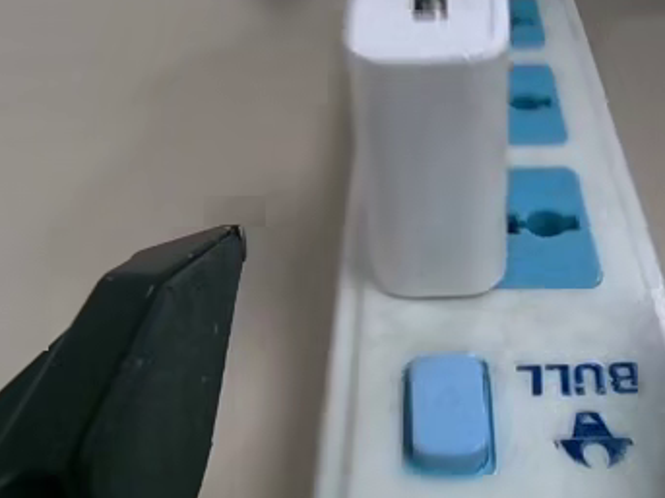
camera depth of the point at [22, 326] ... 177 mm.
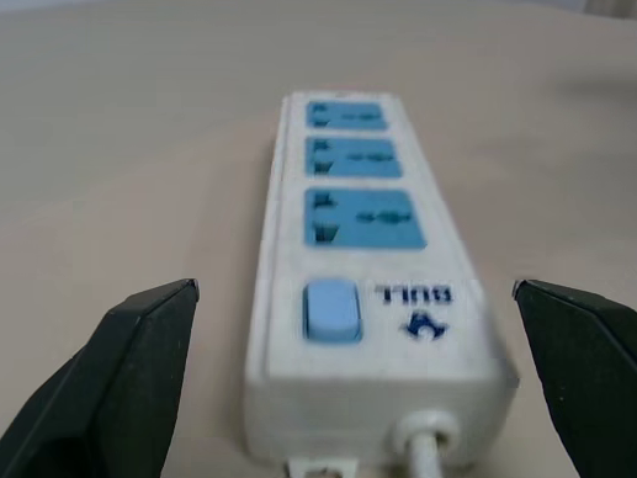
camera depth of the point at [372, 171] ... 172 mm.
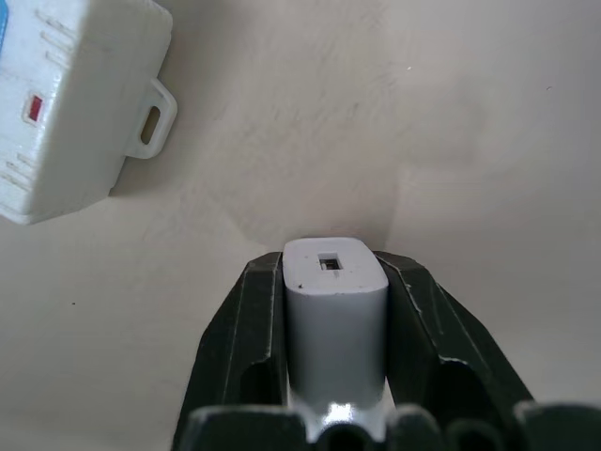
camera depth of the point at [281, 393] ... 65 mm.
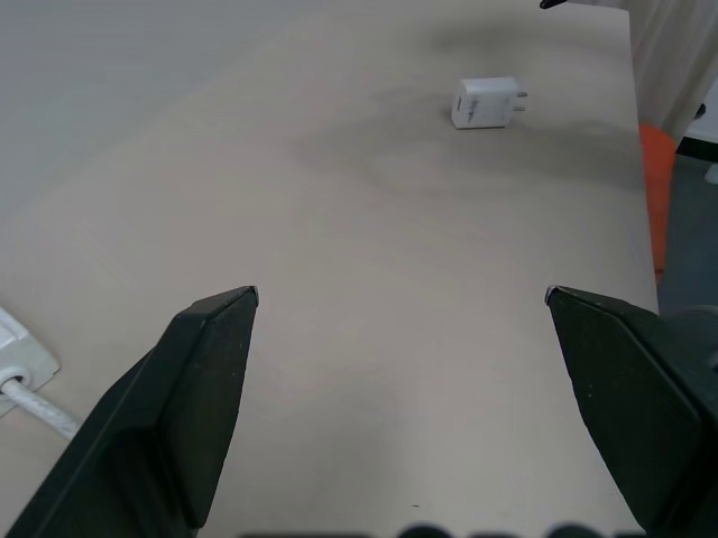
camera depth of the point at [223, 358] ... 78 mm.
